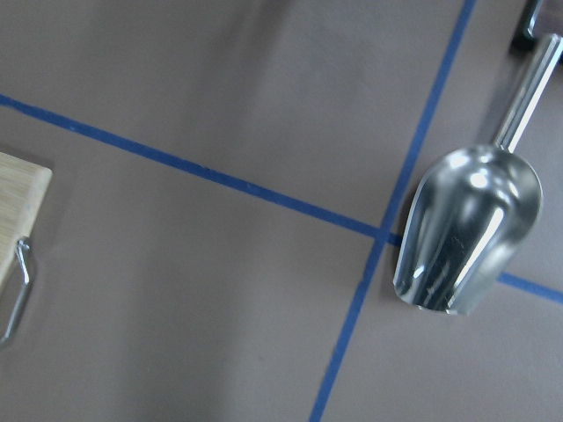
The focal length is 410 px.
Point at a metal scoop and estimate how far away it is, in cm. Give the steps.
Position in the image: (466, 229)
Edges: (455, 150), (540, 209)
Span in the image = sqrt((540 - 455)^2 + (209 - 150)^2) = 103 px
Real span: about 8.2 cm
Depth = focal length * real span / span in the image = 410 * 8.2 / 103 = 32.6 cm
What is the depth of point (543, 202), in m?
0.364
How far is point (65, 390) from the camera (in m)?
0.353
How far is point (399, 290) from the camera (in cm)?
35.2
